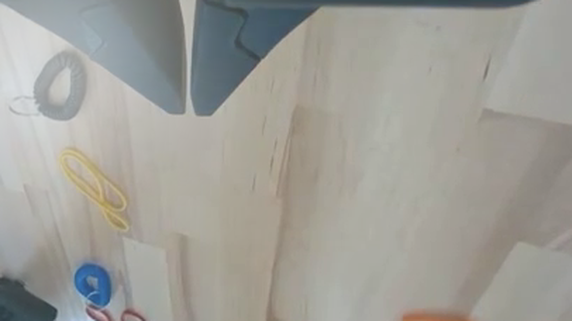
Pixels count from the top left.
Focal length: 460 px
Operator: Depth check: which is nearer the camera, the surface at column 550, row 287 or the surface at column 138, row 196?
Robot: the surface at column 550, row 287
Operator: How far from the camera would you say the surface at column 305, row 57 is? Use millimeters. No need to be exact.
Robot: 242 millimeters
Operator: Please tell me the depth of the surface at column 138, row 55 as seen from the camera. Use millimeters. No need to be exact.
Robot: 72 millimeters
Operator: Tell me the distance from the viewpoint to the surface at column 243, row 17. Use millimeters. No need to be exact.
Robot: 61 millimeters
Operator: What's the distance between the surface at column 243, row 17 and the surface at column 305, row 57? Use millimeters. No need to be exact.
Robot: 185 millimeters
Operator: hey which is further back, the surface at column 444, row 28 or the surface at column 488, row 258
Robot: the surface at column 488, row 258
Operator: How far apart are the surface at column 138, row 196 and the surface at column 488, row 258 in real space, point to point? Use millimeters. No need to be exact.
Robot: 243 millimeters
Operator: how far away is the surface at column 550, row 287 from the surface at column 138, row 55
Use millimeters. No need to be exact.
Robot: 300 millimeters
